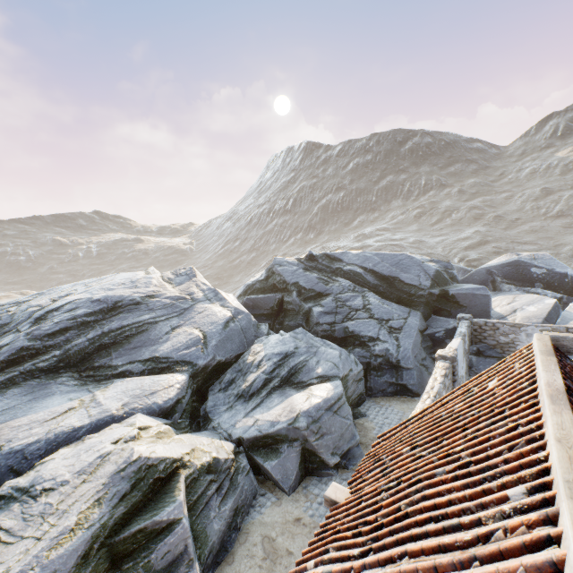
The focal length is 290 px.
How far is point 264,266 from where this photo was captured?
252 feet

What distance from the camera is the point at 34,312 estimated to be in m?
15.1

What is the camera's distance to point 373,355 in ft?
49.0

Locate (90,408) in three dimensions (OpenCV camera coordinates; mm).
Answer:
(-6775, 4232, 9922)

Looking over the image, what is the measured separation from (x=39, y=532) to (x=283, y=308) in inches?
626

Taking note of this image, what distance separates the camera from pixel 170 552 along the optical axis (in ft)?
19.8

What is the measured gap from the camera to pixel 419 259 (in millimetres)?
21125

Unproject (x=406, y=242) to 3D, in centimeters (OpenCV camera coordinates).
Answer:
(2167, -798, 5156)

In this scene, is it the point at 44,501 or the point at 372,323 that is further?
the point at 372,323

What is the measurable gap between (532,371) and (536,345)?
0.68m

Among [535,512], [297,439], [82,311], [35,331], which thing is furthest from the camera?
[82,311]

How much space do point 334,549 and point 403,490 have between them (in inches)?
51.4

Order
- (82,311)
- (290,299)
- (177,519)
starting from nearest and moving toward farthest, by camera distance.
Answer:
(177,519)
(82,311)
(290,299)

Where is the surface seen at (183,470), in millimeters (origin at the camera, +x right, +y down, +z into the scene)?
(-2724, 4889, 7613)

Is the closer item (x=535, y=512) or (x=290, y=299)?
(x=535, y=512)

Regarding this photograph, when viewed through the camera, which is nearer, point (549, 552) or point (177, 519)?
point (549, 552)

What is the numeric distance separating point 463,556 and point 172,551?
634cm

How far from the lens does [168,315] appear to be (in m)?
15.4

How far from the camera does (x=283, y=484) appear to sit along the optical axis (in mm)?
9273

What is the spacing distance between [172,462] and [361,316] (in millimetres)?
12134

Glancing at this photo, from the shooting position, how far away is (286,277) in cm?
2019

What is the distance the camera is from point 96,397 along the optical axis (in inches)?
420

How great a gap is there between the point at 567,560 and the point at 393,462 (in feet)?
12.4
